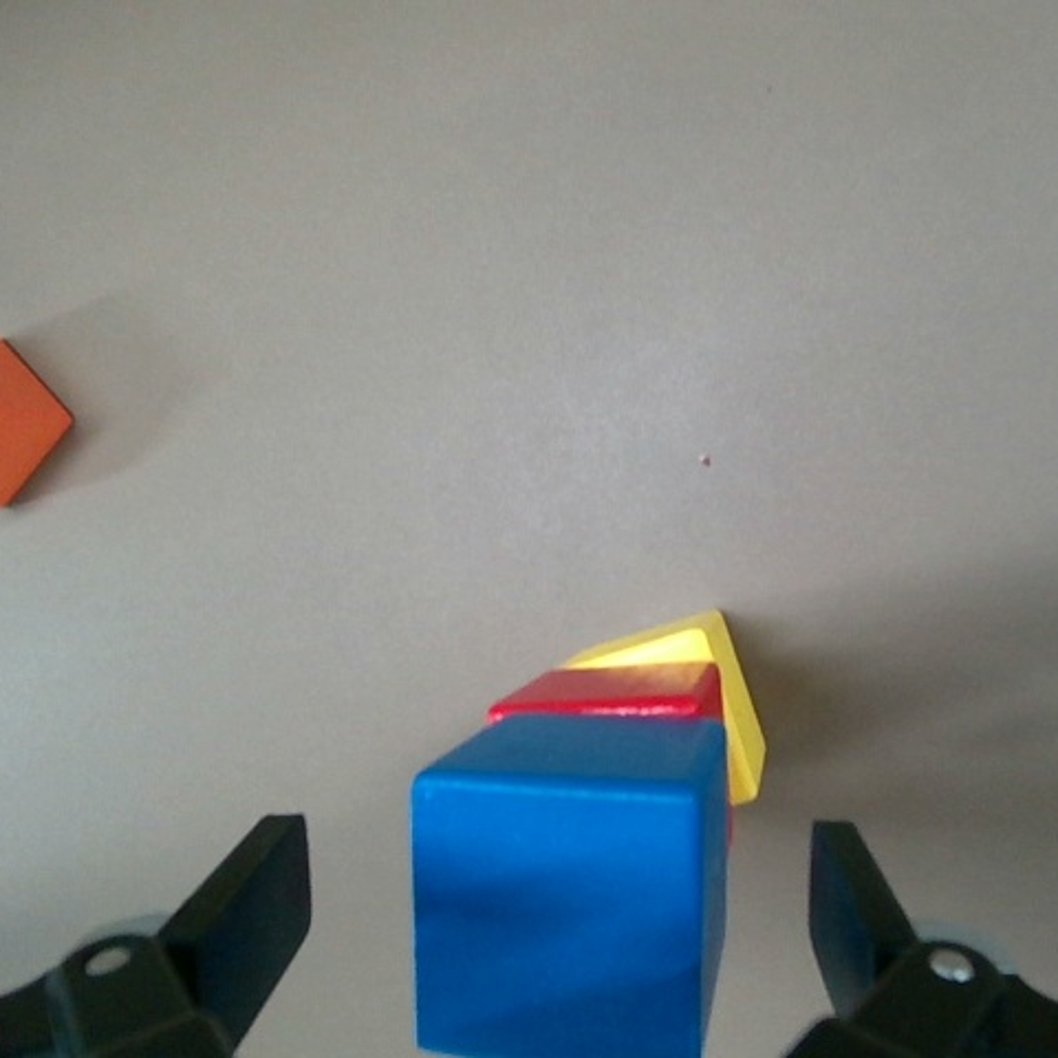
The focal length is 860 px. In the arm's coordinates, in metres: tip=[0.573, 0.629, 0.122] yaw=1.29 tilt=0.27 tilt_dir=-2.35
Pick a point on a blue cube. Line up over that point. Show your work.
Blue cube: at (569, 904)
Going straight down, the gripper lands at: (568, 842)
Gap right in the picture ≈ 0.008 m
Gap up in the picture ≈ -0.002 m
Picture right, in the arm's axes = (cos(yaw), sin(yaw)) = (cos(1.29), sin(1.29)) = (0.277, 0.961)
Picture up, in the arm's axes = (-sin(yaw), cos(yaw)) = (-0.961, 0.277)
Move = gap right × picture right + gap up × picture up = 0.008 × (0.277, 0.961) + (-0.002) × (-0.961, 0.277) = (0.004, 0.007) m
Target = tip + move = (0.573, 0.629) + (0.004, 0.007) = (0.577, 0.636) m
Length of the move = √(0.004² + 0.007²) = 0.008 m
Already lined up (within 0.02 m)? 0.008 < 0.02, so yes
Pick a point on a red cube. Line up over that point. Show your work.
Red cube: at (607, 697)
Going straight down, the gripper lands at: (568, 842)
Gap right in the picture ≈ 0.000 m
Gap up in the picture ≈ 0.023 m
Picture right, in the arm's axes = (cos(yaw), sin(yaw)) = (cos(1.29), sin(1.29)) = (0.277, 0.961)
Picture up, in the arm's axes = (-sin(yaw), cos(yaw)) = (-0.961, 0.277)
Move = gap right × picture right + gap up × picture up = 0.000 × (0.277, 0.961) + 0.023 × (-0.961, 0.277) = (-0.022, 0.006) m
Target = tip + move = (0.573, 0.629) + (-0.022, 0.006) = (0.551, 0.635) m
Length of the move = √((-0.022)² + 0.006²) = 0.023 m
Already lined up (within 0.02 m)? 0.023 ≥ 0.02, so no
